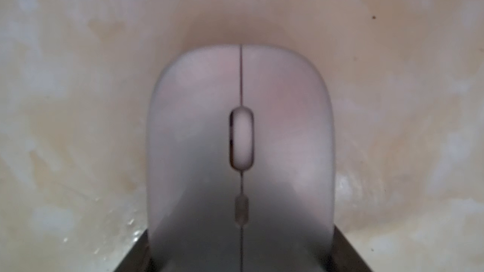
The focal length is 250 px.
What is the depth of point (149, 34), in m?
0.087
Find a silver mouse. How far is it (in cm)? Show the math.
Position in the image: (241, 113)
Endpoints: (147, 188), (334, 188)
Span in pixels = 334 - 147 = 187 px
Real span: about 5.4 cm
Distance from the camera = focal length * real span / span in pixels = 250 * 5.4 / 187 = 7.2 cm
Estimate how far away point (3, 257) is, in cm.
10.3
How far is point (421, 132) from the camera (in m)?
0.095
